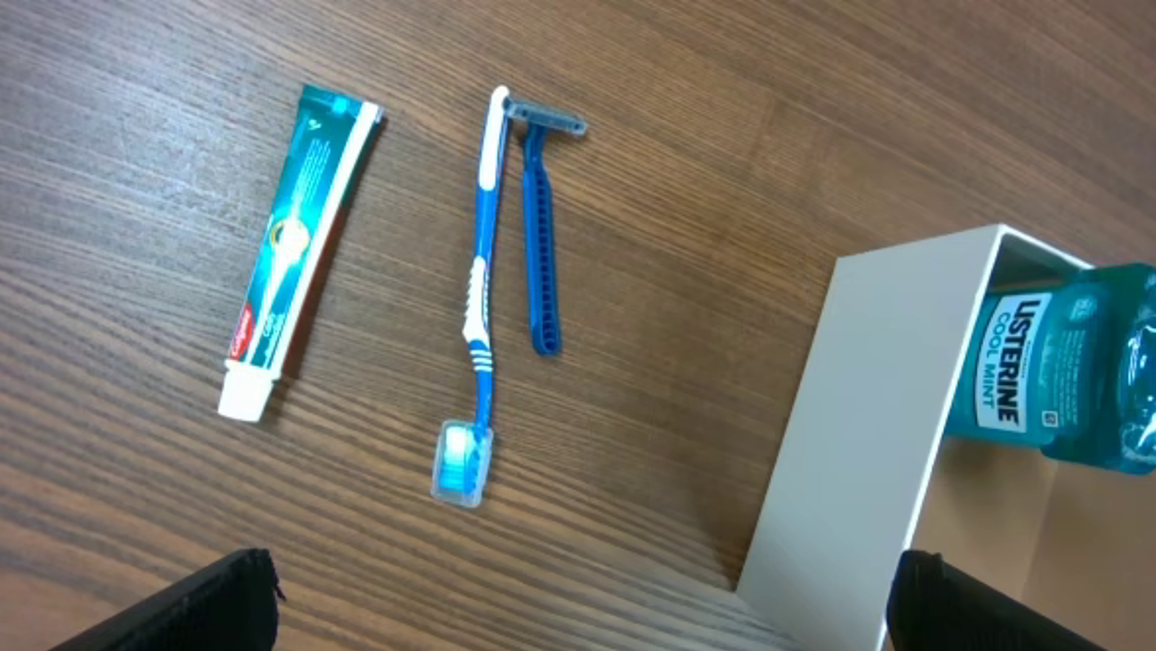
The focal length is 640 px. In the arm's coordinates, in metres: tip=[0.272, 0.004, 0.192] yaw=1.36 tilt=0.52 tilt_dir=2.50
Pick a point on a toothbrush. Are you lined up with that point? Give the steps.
Toothbrush: at (464, 441)
Going straight down, the gripper lands at: (481, 436)
Error right in the image ≈ -0.008 m
Error up in the image ≈ -0.003 m
Image right, in the arm's axes = (cos(yaw), sin(yaw)) = (cos(1.36), sin(1.36)) = (0.209, 0.978)
Image up, in the arm's axes = (-sin(yaw), cos(yaw)) = (-0.978, 0.209)
Move = error right × image right + error up × image up = -0.008 × (0.209, 0.978) + (-0.003) × (-0.978, 0.209) = (0.001, -0.008) m
Target = tip + move = (0.272, 0.004) + (0.001, -0.008) = (0.273, -0.004) m
Length of the move = √(0.001² + (-0.008)²) = 0.008 m
Lined up (within 0.02 m)? 0.008 < 0.02, so yes
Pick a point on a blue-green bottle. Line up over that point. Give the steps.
Blue-green bottle: at (1086, 384)
Going straight down, the gripper lands at: (481, 436)
Error right in the image ≈ 0.202 m
Error up in the image ≈ 0.027 m
Image right, in the arm's axes = (cos(yaw), sin(yaw)) = (cos(1.36), sin(1.36)) = (0.209, 0.978)
Image up, in the arm's axes = (-sin(yaw), cos(yaw)) = (-0.978, 0.209)
Move = error right × image right + error up × image up = 0.202 × (0.209, 0.978) + 0.027 × (-0.978, 0.209) = (0.016, 0.203) m
Target = tip + move = (0.272, 0.004) + (0.016, 0.203) = (0.288, 0.207) m
Length of the move = √(0.016² + 0.203²) = 0.204 m
Lined up already (within 0.02 m)? 0.204 ≥ 0.02, so no
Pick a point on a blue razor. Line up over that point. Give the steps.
Blue razor: at (549, 118)
Going straight down, the gripper lands at: (481, 436)
Error right in the image ≈ 0.029 m
Error up in the image ≈ 0.143 m
Image right, in the arm's axes = (cos(yaw), sin(yaw)) = (cos(1.36), sin(1.36)) = (0.209, 0.978)
Image up, in the arm's axes = (-sin(yaw), cos(yaw)) = (-0.978, 0.209)
Move = error right × image right + error up × image up = 0.029 × (0.209, 0.978) + 0.143 × (-0.978, 0.209) = (-0.134, 0.058) m
Target = tip + move = (0.272, 0.004) + (-0.134, 0.058) = (0.138, 0.062) m
Length of the move = √((-0.134)² + 0.058²) = 0.146 m
Lined up already (within 0.02 m)? 0.146 ≥ 0.02, so no
